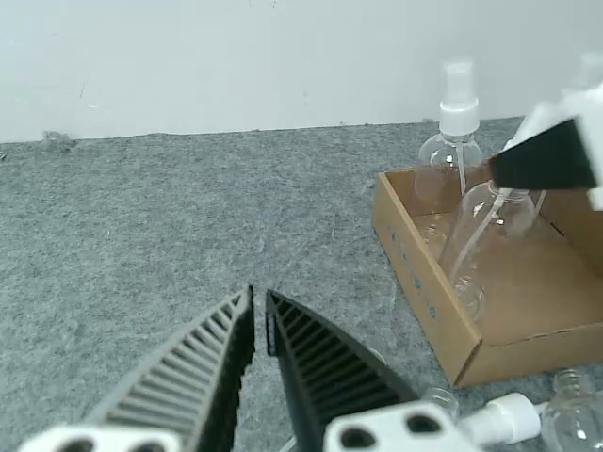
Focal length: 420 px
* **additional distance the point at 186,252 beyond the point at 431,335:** 6 cm.
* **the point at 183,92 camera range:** 44 cm.
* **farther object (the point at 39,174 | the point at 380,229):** The point at 39,174.
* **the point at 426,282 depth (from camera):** 27 cm.
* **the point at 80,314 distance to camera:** 29 cm.
